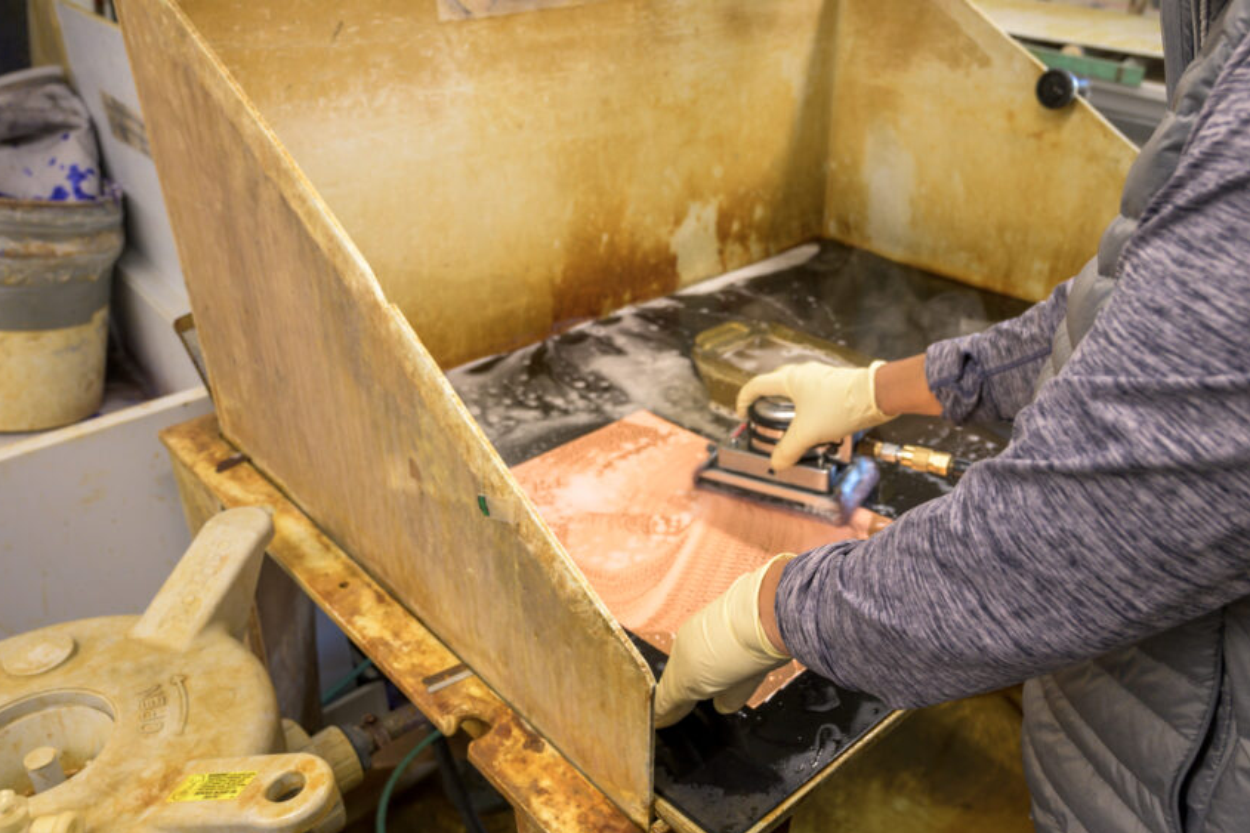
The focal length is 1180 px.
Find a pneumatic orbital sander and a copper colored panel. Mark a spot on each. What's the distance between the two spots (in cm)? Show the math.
Pneumatic orbital sander: pixel (795, 484), depth ~ 124.9 cm
Copper colored panel: pixel (661, 527), depth ~ 123.6 cm
Offset in the image plane ~ 14.7 cm
Depth offset = 124.9 - 123.6 = 1.3 cm
Distance = sqrt(offset in the image plane**2 + depth offset**2) = sqrt(14.7**2 + 1.3**2) = 14.8 cm
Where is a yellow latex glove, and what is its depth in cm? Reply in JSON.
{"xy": [719, 653], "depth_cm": 90.4}
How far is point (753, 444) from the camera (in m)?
1.278
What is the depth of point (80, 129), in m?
1.542
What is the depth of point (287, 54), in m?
1.204
